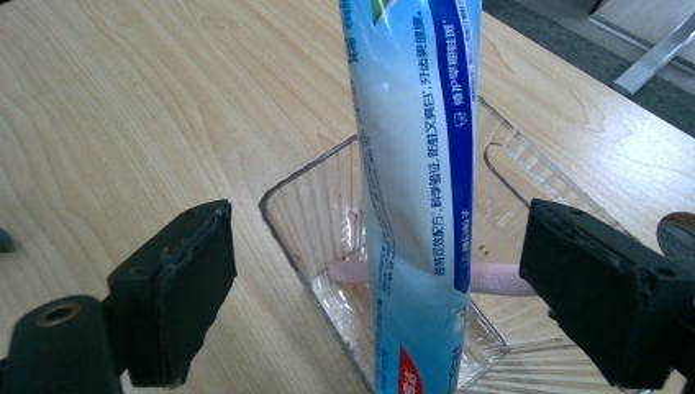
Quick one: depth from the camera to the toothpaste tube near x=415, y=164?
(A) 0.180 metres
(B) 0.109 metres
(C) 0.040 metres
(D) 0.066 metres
(B)
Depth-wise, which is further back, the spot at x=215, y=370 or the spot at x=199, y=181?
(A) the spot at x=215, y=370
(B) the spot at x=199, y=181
(B)
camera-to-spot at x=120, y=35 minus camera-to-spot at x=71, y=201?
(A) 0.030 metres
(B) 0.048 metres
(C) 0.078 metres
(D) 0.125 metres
(C)
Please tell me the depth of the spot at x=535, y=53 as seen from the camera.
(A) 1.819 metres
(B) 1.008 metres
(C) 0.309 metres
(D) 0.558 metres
(C)
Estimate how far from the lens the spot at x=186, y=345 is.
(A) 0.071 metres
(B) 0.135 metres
(A)
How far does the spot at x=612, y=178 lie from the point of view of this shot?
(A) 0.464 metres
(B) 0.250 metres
(B)
